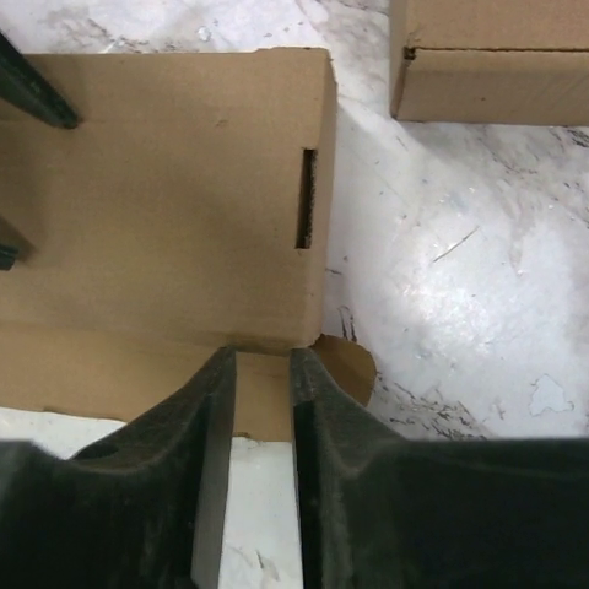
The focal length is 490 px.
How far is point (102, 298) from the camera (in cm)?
15.4
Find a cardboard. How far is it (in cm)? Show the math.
Position in the image: (168, 220)
Edge pixels: (112, 54), (112, 330)
Apparent size = 330 - 54 = 276 px
Physical size ~ 8.8 cm
Depth = focal length * physical size / apparent size = 490 * 8.8 / 276 = 15.6 cm
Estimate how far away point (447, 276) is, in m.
0.190
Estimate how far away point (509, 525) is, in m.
0.031
